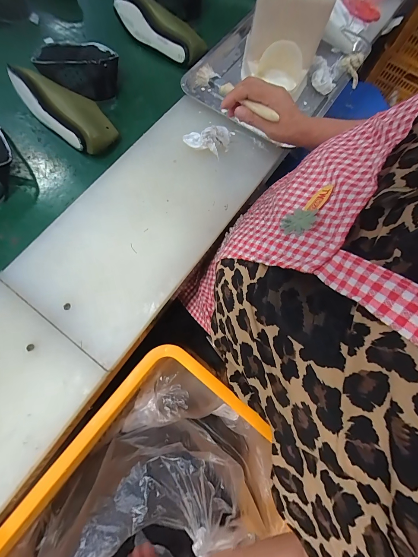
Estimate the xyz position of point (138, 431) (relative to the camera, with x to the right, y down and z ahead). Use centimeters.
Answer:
(-12.9, 27.6, 48.7)

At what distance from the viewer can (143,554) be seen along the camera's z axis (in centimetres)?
46.4

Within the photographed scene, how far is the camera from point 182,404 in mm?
470

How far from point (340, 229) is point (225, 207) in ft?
0.895

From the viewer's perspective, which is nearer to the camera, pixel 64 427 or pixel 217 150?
pixel 64 427

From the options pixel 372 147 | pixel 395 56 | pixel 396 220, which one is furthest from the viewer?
pixel 395 56

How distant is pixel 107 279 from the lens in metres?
0.420

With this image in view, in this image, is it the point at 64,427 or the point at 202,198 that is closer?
the point at 64,427

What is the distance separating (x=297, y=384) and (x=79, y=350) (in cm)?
32.3

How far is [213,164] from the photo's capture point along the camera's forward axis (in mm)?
476

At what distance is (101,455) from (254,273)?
47.6 centimetres

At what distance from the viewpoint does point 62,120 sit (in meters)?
0.504

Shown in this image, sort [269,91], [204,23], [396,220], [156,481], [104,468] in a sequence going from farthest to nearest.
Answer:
[204,23], [104,468], [156,481], [269,91], [396,220]

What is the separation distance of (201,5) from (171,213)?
61.7cm

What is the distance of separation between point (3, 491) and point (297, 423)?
385 millimetres

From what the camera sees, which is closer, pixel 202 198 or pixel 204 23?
pixel 202 198

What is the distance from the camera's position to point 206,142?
470 mm

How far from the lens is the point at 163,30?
0.559 metres

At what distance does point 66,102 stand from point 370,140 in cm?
57.3

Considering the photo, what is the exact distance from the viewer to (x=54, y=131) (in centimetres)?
54.0

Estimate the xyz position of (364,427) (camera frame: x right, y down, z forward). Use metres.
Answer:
(0.092, 0.087, 0.162)

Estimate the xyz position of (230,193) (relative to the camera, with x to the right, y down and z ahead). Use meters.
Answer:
(0.040, -0.160, 0.468)

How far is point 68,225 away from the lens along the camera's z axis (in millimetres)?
433
